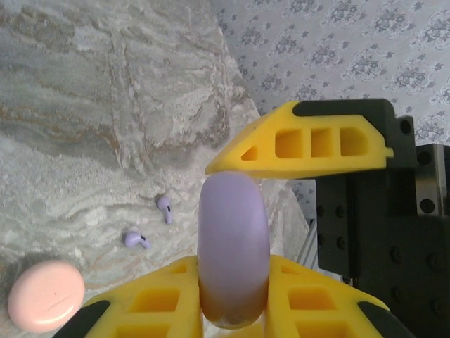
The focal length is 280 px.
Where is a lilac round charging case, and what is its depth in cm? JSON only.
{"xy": [233, 240], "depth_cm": 7.3}
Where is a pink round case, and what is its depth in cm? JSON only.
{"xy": [46, 294], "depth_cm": 20.0}
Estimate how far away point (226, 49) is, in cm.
59.7
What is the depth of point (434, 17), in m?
0.48
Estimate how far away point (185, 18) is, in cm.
50.0
